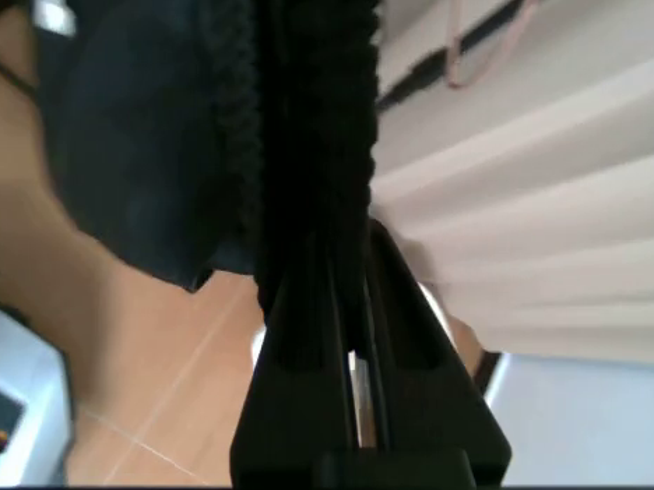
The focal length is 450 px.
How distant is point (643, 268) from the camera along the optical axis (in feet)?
3.002

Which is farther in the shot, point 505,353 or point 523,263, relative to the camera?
point 505,353

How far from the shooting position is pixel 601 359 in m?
1.221

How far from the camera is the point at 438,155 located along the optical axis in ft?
3.071

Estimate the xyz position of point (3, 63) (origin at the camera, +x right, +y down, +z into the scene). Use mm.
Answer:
(-769, -433, 1042)

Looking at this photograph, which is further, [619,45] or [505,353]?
[505,353]

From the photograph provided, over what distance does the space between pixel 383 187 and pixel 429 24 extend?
497mm

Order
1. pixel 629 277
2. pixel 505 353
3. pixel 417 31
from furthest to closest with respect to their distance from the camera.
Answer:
pixel 505 353 → pixel 629 277 → pixel 417 31

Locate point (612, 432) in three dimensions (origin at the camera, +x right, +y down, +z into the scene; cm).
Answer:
(68.1, 44.6, 109.7)

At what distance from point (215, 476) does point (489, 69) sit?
1.120 m

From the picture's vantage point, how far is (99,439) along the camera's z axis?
3.385 ft

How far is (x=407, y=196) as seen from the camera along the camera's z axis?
1.176 m

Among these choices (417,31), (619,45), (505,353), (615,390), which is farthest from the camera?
(505,353)

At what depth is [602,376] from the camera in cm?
119.9

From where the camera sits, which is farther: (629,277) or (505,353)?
(505,353)

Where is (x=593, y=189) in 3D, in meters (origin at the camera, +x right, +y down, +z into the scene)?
(0.467, -0.098, 0.813)

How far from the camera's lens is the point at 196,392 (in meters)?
1.148

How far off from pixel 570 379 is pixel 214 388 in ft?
3.176

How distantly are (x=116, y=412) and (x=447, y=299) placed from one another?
1.034 m

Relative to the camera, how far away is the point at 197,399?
45.18 inches

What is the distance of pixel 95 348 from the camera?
1.051 m

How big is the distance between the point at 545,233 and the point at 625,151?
0.980ft

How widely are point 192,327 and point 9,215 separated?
499 mm
